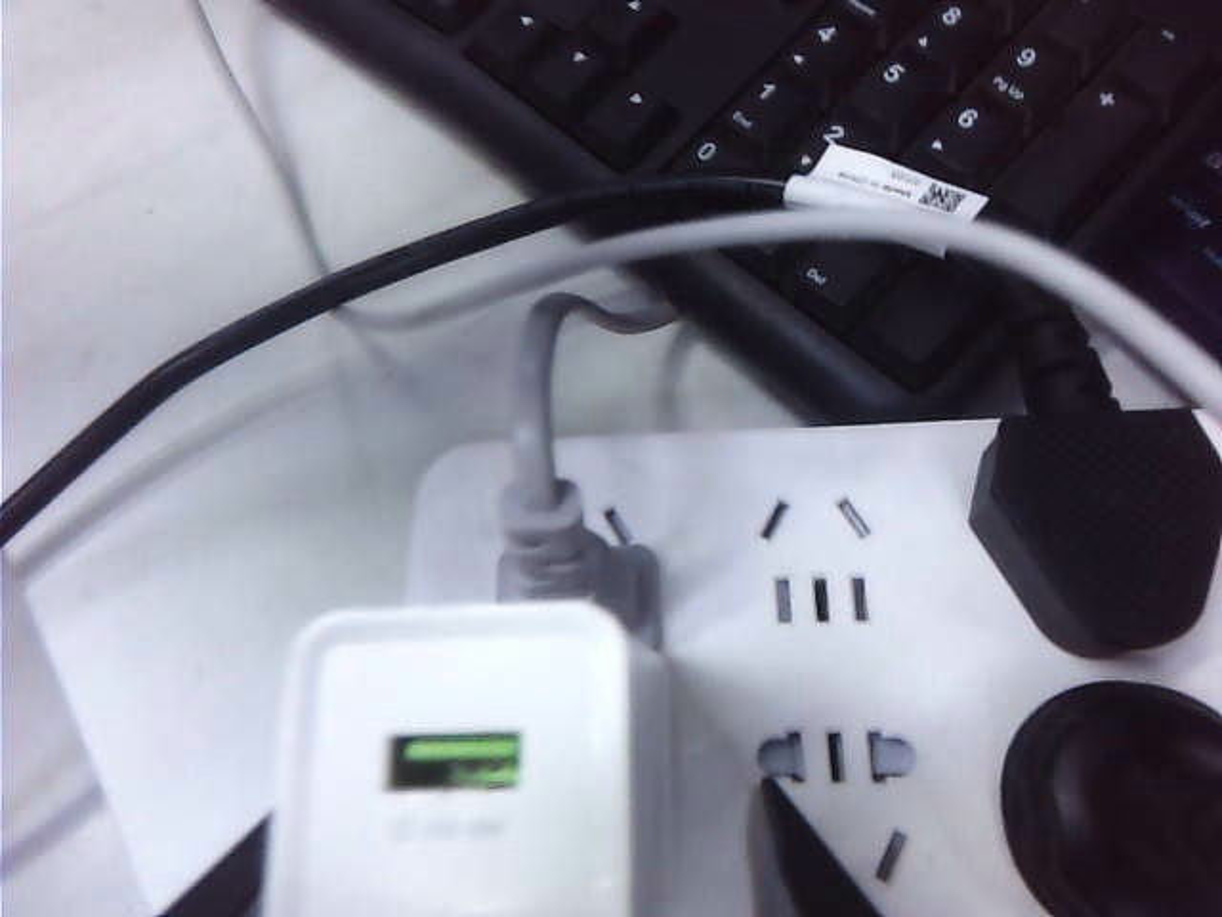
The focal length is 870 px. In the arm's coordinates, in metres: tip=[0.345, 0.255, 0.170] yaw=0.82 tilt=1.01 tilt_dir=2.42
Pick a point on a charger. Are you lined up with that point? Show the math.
Charger: at (468, 765)
Where the gripper would land if it went straight down: (540, 793)
Gap right in the image: about -0.004 m
Gap up in the image: about 0.001 m
Image right, in the arm's axes = (cos(yaw), sin(yaw)) = (cos(0.82), sin(0.82)) = (0.682, 0.731)
Image up, in the arm's axes = (-sin(yaw), cos(yaw)) = (-0.731, 0.682)
Move = gap right * image right + gap up * image up = -0.004 * (0.682, 0.731) + 0.001 * (-0.731, 0.682) = (-0.003, -0.002) m
Goal = tip + move = (0.345, 0.255) + (-0.003, -0.002) = (0.342, 0.253) m
Distance to move = sqrt((-0.003)^2 + (-0.002)^2) = 0.004 m
Lined up (within 0.02 m)? 0.004 < 0.02, so yes
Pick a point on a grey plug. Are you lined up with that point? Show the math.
Grey plug: at (564, 547)
Where the gripper would land if it went straight down: (540, 793)
Gap right in the image: about 0.000 m
Gap up in the image: about 0.032 m
Image right, in the arm's axes = (cos(yaw), sin(yaw)) = (cos(0.82), sin(0.82)) = (0.682, 0.731)
Image up, in the arm's axes = (-sin(yaw), cos(yaw)) = (-0.731, 0.682)
Move = gap right * image right + gap up * image up = 0.000 * (0.682, 0.731) + 0.032 * (-0.731, 0.682) = (-0.023, 0.022) m
Goal = tip + move = (0.345, 0.255) + (-0.023, 0.022) = (0.322, 0.277) m
Distance to move = sqrt((-0.023)^2 + 0.022^2) = 0.032 m
Lined up (within 0.02 m)? 0.032 >= 0.02, so no
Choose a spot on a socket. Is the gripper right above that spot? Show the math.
Socket: at (821, 516)
Where the gripper would land if it went straight down: (540, 793)
Gap right in the image: about 0.041 m
Gap up in the image: about 0.051 m
Image right, in the arm's axes = (cos(yaw), sin(yaw)) = (cos(0.82), sin(0.82)) = (0.682, 0.731)
Image up, in the arm's axes = (-sin(yaw), cos(yaw)) = (-0.731, 0.682)
Move = gap right * image right + gap up * image up = 0.041 * (0.682, 0.731) + 0.051 * (-0.731, 0.682) = (-0.009, 0.065) m
Goal = tip + move = (0.345, 0.255) + (-0.009, 0.065) = (0.336, 0.320) m
Distance to move = sqrt((-0.009)^2 + 0.065^2) = 0.066 m
Lined up (within 0.02 m)? 0.066 >= 0.02, so no
